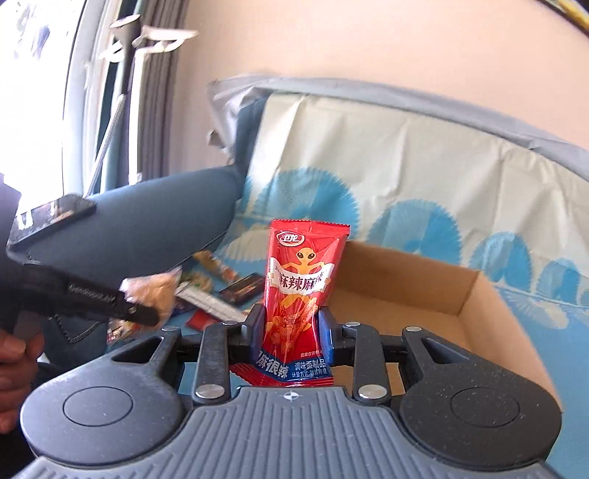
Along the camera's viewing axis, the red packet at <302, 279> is sixteen centimetres out.
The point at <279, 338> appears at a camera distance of fourteen centimetres.
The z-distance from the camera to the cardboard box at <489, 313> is thirty-six centimetres.
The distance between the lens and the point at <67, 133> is seventy-five centimetres.
